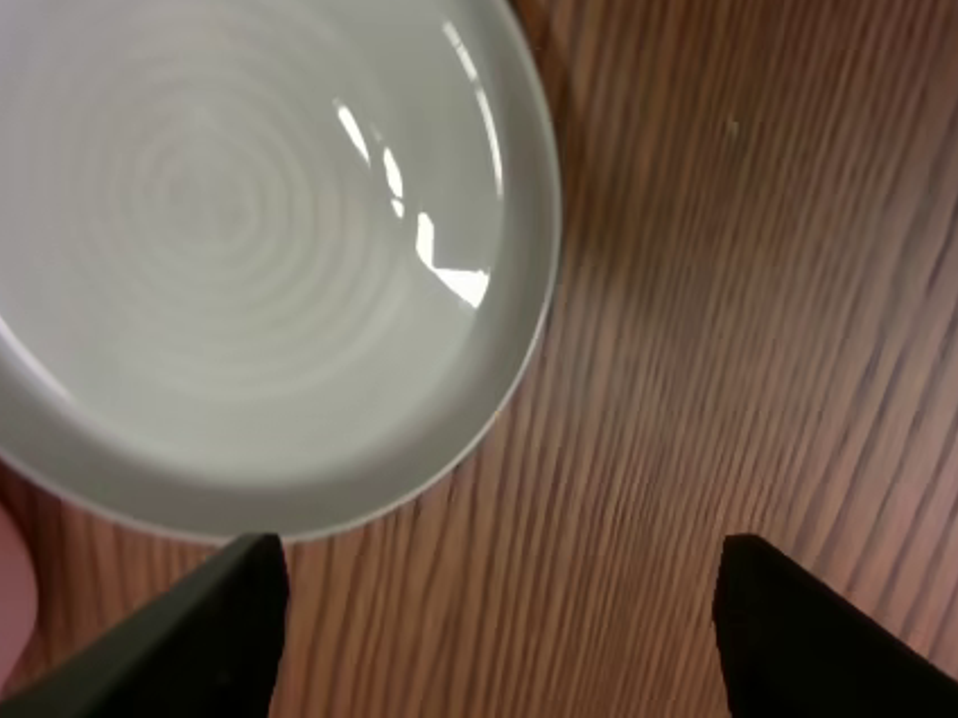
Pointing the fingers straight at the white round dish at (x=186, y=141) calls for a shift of 7.8 cm left and 3.2 cm up.
